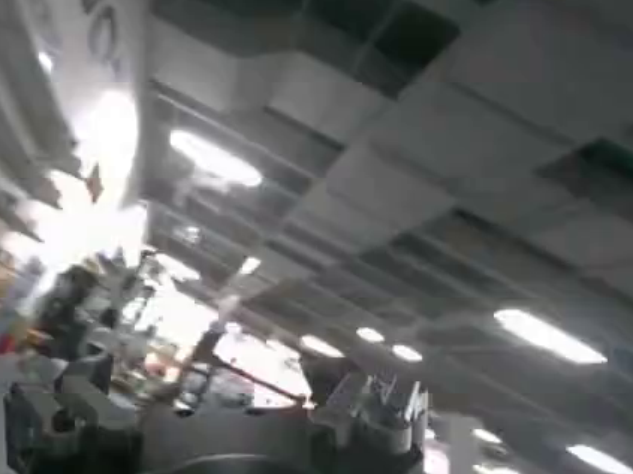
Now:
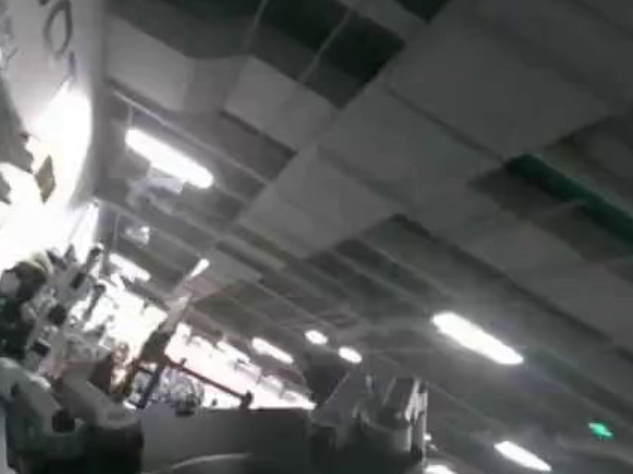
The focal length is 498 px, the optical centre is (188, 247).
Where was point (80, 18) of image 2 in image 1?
[123, 24]
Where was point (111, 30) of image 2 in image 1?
[154, 33]
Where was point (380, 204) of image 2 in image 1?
[438, 197]
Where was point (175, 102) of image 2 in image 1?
[220, 101]
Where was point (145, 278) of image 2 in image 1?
[194, 278]
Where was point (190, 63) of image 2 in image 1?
[235, 62]
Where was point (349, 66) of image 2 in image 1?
[400, 56]
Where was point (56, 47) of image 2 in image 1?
[100, 53]
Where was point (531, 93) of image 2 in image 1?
[607, 73]
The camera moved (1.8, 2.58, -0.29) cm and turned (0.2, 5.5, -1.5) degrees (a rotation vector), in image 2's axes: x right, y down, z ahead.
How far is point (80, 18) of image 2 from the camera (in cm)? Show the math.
Same point in image 1: (123, 24)
Lens distortion: small
With the camera's turn undone = (123, 24) rotated by (-0.2, -5.5, 1.5) degrees = (80, 20)
Shift in y = 20 − 18 = 2 px, too small to triangulate
Depth ≈ 427.0 cm
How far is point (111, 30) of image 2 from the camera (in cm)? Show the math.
Same point in image 1: (154, 33)
Lens distortion: small
With the camera's turn undone = (154, 33) rotated by (-0.2, -5.5, 1.5) degrees = (111, 31)
Shift in y = 31 − 30 = 1 px, too small to triangulate
Depth ≈ 490.1 cm
